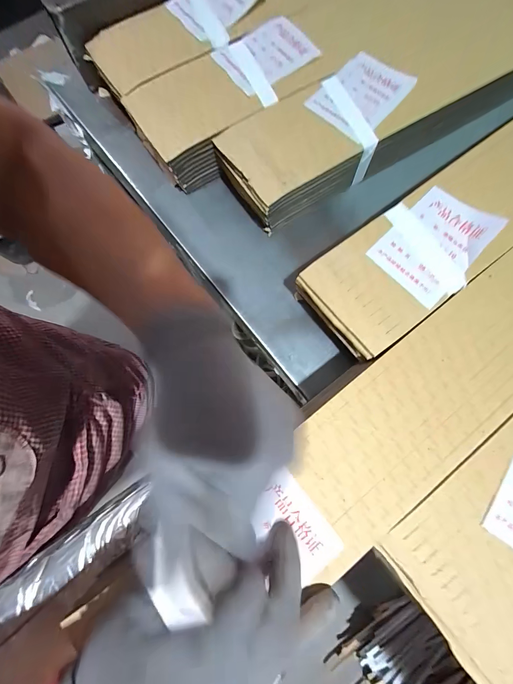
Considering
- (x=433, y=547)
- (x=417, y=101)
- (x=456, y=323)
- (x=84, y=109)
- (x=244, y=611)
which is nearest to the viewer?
(x=244, y=611)

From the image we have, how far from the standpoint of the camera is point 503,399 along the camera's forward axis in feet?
0.77

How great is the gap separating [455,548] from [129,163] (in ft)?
1.66

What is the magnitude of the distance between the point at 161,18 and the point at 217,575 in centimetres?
56.0

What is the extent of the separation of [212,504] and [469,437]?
217 millimetres

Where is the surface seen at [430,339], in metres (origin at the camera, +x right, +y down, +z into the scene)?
(0.152, -0.003, 0.244)

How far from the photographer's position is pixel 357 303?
0.25 metres

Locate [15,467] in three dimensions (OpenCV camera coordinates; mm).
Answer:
(-163, 84, 189)

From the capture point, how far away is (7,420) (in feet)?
0.61

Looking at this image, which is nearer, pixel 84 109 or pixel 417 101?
pixel 417 101

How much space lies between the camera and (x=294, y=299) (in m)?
0.32

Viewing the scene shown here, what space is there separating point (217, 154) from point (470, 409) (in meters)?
0.36

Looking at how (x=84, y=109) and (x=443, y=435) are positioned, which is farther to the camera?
(x=84, y=109)

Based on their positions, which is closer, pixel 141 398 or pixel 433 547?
pixel 433 547

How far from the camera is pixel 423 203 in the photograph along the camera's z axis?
274 mm

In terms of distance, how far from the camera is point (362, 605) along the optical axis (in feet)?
3.11

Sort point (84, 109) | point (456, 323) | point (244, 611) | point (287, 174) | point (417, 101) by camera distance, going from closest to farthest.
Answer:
point (244, 611) → point (456, 323) → point (287, 174) → point (417, 101) → point (84, 109)

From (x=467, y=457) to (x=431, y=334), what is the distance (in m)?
0.10

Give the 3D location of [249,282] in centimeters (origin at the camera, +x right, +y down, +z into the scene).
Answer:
(-0.8, -6.9, 32.3)

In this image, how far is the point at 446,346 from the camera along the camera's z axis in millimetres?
244

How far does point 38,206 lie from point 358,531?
1.025 feet

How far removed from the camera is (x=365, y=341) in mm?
246

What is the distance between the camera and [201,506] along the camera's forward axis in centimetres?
12.5
